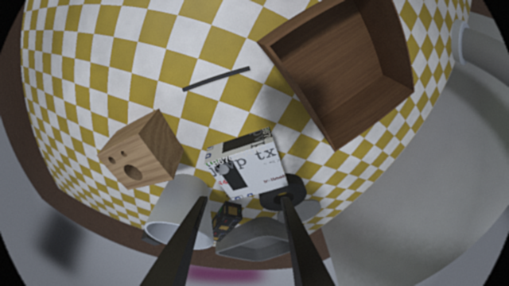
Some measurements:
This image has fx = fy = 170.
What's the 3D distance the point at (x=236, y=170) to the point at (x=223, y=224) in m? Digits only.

0.129

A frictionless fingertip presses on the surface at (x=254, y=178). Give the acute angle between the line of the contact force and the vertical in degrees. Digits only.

0

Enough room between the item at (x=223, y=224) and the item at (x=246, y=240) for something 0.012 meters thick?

Yes.

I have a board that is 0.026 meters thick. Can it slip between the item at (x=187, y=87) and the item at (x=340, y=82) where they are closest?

No.

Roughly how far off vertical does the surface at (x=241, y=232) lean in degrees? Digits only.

0

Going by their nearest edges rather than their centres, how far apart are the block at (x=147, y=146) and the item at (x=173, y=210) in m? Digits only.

0.027

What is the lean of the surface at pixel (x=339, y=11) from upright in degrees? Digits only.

90

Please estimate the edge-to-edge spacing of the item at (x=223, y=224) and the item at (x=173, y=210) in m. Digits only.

0.027

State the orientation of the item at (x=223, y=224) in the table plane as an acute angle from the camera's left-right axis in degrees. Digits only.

62

